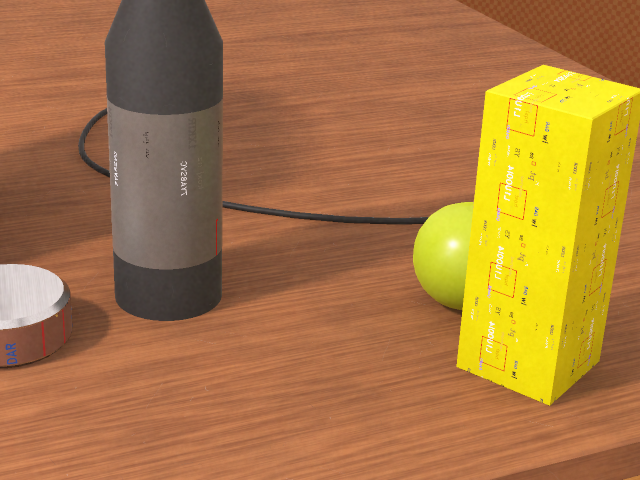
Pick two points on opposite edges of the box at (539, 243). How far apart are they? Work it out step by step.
Physical span ≈ 20.3 cm
Edges: (515, 391), (568, 71)
Span in pixels = √((568 − 515)² + (391 − 71)²) = 324 px
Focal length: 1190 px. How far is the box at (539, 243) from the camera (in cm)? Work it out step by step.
Depth = focal length × physical span / span in pixels = 1190 × 20.3 / 324 = 74.6 cm
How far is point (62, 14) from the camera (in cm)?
148.7
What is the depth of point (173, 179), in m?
0.773
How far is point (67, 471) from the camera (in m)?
0.665
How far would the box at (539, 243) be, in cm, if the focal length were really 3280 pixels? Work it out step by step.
Depth = focal length × physical span / span in pixels = 3280 × 20.3 / 324 = 205.5 cm
